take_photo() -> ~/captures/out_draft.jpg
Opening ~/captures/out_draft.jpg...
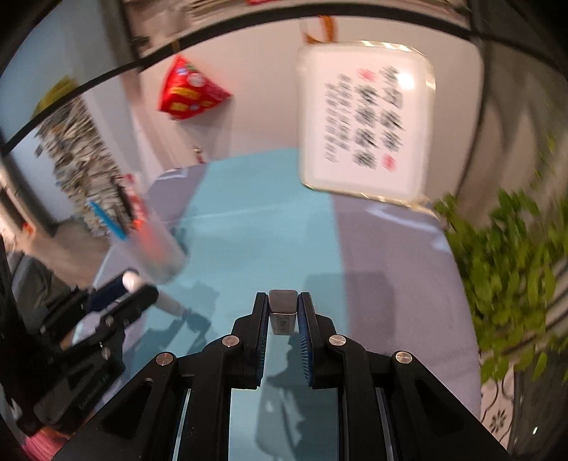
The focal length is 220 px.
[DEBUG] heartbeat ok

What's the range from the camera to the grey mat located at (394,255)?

9.5 inches

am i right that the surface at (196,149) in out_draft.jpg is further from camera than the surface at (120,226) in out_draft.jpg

yes

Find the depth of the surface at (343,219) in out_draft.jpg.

11.4 inches

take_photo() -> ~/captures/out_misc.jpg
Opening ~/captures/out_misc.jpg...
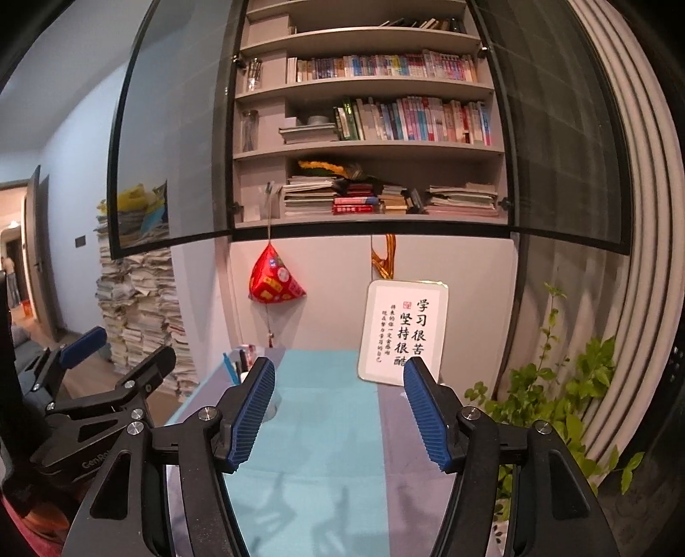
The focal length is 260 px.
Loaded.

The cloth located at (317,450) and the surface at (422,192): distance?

39.2 inches

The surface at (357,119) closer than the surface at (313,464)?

no

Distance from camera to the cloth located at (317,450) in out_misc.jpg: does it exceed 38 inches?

no

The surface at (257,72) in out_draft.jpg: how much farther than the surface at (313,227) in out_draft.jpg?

6.4 inches

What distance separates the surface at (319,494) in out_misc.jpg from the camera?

12.0 inches

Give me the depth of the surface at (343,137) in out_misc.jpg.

35.5 inches

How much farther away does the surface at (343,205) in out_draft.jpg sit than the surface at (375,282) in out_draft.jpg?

3.2 inches

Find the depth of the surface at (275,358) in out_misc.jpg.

28.0 inches

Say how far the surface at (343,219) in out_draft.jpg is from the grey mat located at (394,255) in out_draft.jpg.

3.4 inches

